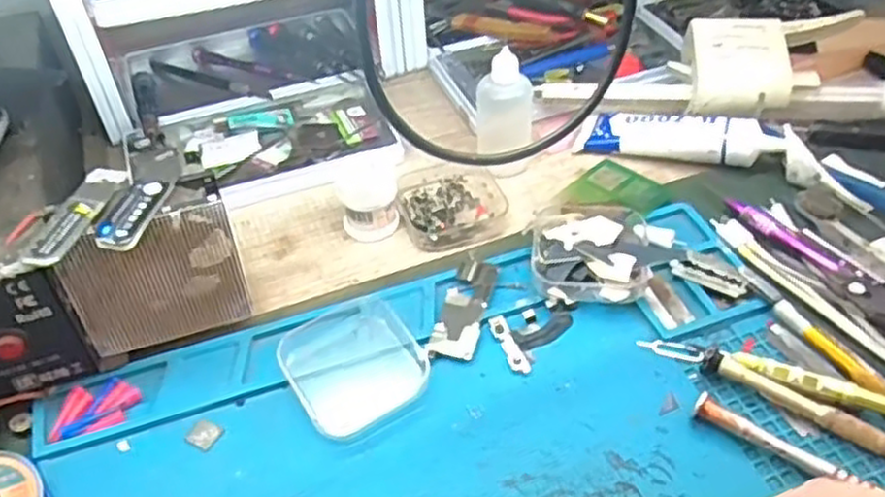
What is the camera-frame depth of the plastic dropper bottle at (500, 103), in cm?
48.5
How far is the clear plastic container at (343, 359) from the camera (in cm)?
38.3
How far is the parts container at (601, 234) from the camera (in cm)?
42.8
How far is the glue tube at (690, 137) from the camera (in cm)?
50.0
